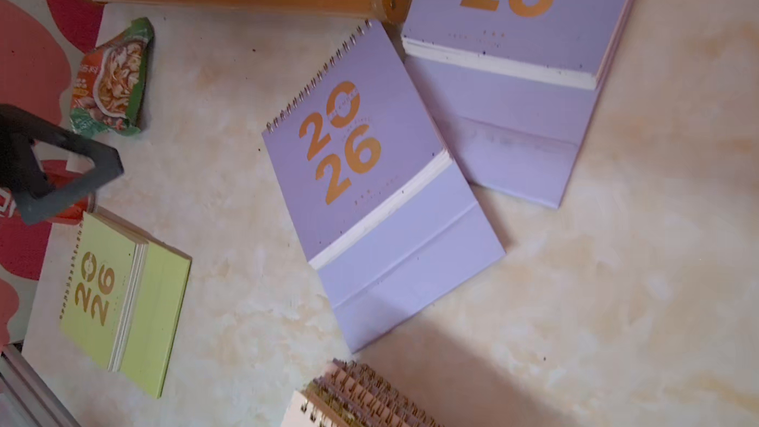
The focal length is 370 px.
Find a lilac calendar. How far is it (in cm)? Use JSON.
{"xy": [394, 231], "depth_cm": 29.2}
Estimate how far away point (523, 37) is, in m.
0.247
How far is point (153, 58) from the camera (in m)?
0.446
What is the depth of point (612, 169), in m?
0.231
